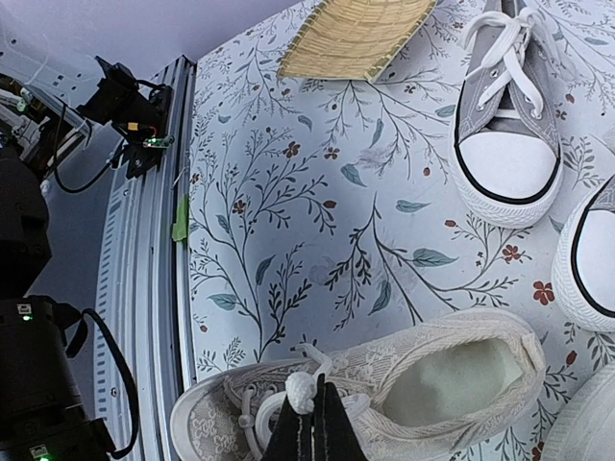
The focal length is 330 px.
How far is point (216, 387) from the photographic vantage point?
0.630ft

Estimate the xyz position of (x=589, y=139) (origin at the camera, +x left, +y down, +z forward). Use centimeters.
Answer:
(-23.2, -7.3, 19.5)

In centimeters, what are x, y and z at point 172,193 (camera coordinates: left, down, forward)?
(17.4, -4.4, 39.2)

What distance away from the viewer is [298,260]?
10.35 inches

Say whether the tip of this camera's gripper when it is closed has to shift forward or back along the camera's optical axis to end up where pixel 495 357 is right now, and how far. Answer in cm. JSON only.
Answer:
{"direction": "forward", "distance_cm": 2.2}

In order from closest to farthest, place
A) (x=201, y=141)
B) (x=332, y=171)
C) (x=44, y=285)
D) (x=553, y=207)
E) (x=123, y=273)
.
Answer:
(x=553, y=207), (x=332, y=171), (x=123, y=273), (x=201, y=141), (x=44, y=285)

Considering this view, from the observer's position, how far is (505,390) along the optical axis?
0.345ft

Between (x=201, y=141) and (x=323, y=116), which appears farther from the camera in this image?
(x=201, y=141)

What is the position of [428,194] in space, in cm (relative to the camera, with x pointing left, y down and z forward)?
(-9.2, -2.6, 24.0)

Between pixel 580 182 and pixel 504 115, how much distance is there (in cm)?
8.2

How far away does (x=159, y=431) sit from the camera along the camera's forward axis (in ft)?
0.805

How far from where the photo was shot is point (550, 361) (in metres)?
0.155

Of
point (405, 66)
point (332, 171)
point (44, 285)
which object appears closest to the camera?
point (332, 171)

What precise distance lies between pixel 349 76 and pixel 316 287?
20.1 cm

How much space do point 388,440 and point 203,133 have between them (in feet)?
1.308

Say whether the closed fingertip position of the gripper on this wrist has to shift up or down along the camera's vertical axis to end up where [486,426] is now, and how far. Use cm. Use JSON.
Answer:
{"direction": "down", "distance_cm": 3.1}

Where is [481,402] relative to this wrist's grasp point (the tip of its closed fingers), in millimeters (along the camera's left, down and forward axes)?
(-73, 22, 20)

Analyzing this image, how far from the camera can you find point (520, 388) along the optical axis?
9.8 centimetres

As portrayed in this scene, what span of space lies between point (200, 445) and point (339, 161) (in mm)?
252

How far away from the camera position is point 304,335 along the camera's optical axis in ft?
0.766

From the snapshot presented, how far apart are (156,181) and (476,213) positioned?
38.1 cm

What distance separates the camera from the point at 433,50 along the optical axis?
0.994 ft

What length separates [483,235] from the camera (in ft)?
0.684

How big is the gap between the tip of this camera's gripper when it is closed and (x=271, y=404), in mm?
86

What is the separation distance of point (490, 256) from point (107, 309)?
0.405 m

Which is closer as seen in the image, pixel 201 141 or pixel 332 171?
pixel 332 171

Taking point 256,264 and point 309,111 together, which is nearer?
point 256,264
